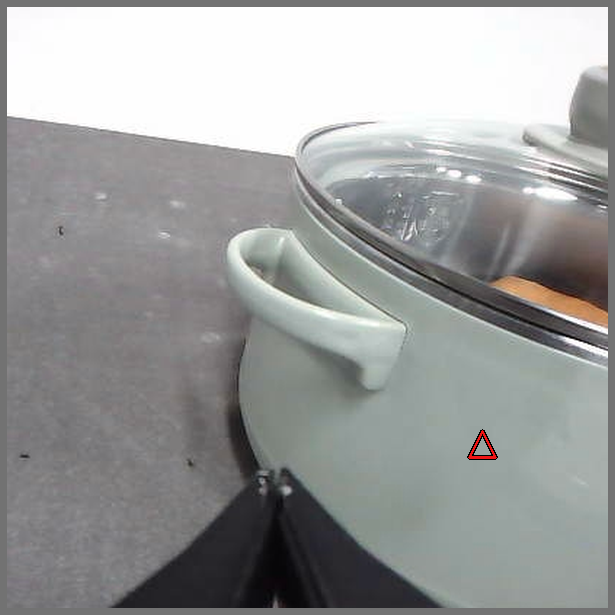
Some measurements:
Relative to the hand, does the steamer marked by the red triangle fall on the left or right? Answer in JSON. {"answer": "right"}
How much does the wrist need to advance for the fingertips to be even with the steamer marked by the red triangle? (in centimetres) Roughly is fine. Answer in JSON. {"answer_cm": 5}
